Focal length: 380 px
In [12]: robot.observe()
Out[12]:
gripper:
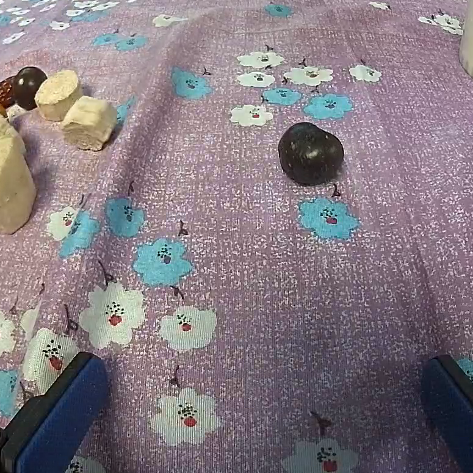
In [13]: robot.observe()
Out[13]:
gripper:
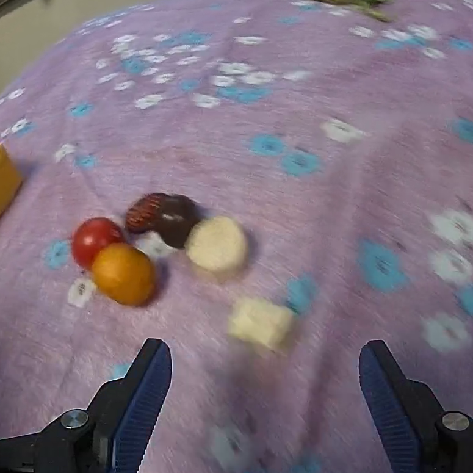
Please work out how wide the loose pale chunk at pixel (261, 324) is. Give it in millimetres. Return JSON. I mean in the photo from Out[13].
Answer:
{"value_mm": 24}
